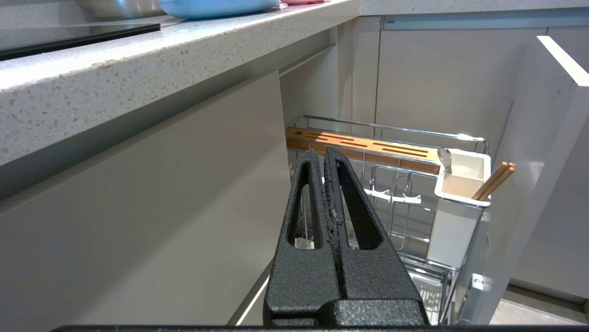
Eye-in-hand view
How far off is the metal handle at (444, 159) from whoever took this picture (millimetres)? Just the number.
563
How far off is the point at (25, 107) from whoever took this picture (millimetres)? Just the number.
172
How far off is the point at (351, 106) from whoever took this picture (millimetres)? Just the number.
822
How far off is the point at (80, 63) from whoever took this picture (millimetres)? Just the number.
202
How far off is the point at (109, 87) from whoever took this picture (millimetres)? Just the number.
212
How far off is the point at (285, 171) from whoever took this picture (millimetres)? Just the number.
565
